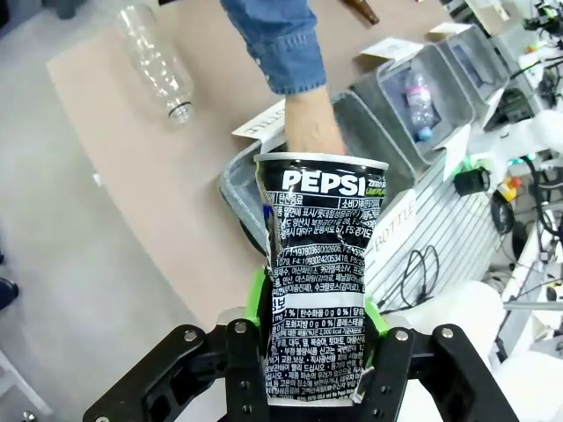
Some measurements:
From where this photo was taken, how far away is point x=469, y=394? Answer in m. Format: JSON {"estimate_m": 0.077}
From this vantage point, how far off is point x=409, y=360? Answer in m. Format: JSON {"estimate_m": 0.091}
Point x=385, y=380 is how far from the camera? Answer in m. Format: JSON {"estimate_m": 0.084}
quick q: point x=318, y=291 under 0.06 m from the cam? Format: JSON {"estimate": false}
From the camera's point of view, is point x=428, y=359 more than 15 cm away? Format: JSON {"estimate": false}
